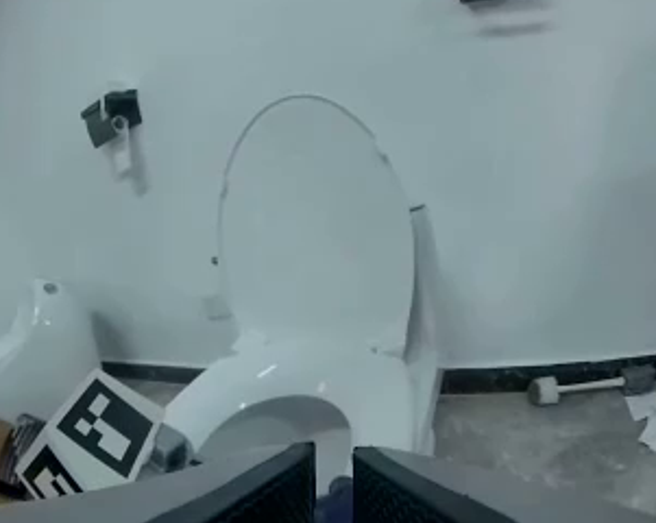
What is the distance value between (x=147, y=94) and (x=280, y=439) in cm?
103.4

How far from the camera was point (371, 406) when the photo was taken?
374mm

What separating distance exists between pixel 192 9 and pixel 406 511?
113.1cm

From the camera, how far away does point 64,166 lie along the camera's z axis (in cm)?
112.5

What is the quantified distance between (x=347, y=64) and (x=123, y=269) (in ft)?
3.520

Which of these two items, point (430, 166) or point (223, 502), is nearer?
point (223, 502)

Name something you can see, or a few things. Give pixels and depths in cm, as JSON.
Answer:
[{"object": "toilet", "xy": [288, 375], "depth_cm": 48.5}]

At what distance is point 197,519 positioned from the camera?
0.059 meters

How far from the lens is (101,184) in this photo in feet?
3.552

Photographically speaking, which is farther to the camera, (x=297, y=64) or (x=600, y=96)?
(x=297, y=64)

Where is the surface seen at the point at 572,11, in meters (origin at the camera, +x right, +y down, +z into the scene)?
(0.524, -0.557, 0.530)

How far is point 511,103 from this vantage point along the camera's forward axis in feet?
2.101

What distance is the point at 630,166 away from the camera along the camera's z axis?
0.585 meters

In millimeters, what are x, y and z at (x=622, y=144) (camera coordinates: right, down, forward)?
(659, -276, 580)

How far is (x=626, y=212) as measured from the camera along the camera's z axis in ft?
2.023

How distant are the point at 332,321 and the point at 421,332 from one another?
0.149 meters

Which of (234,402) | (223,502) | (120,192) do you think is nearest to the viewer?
(223,502)

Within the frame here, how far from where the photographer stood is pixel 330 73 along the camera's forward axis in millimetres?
741
